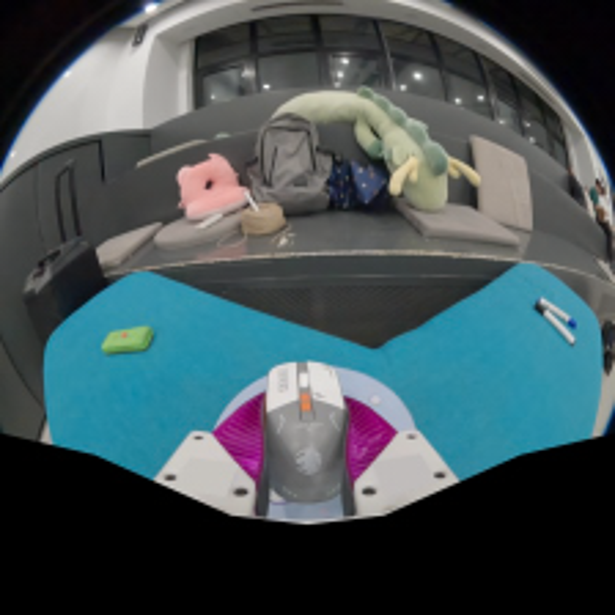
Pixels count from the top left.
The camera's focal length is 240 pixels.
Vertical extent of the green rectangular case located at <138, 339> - 1 inch
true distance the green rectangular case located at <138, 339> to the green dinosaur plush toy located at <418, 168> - 35 inches
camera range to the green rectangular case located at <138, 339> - 12 inches
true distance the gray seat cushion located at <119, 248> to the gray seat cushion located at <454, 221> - 53 inches
